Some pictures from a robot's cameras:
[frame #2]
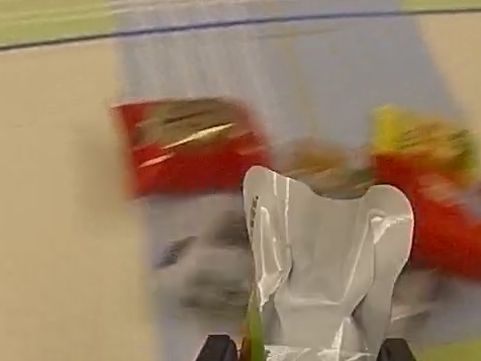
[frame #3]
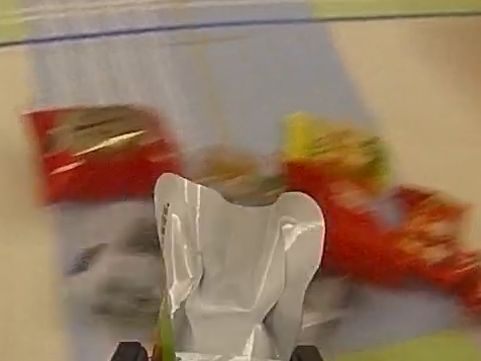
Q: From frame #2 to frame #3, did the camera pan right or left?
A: right
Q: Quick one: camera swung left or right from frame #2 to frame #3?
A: right
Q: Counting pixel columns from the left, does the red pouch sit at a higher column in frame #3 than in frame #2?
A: no
